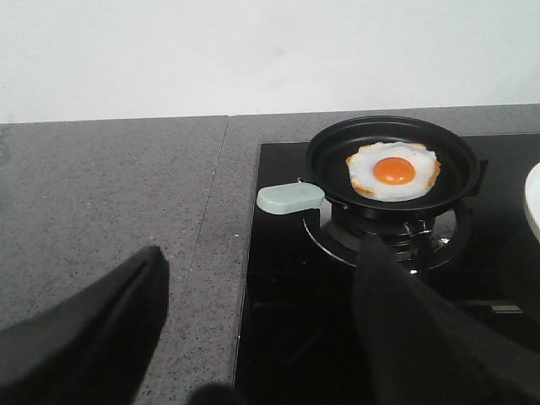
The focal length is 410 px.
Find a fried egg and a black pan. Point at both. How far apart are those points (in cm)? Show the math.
Fried egg: pixel (394, 171), depth ≈ 40.8 cm
Black pan: pixel (456, 155), depth ≈ 42.1 cm
Gap across the image ≈ 6.7 cm
Depth gap = 42.1 − 40.8 = 1.3 cm
Total distance = √(gap across the image² + depth gap²) = √(6.7² + 1.3²) = 6.8 cm
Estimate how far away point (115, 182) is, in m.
0.568
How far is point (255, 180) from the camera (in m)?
0.548
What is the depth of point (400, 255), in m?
0.408
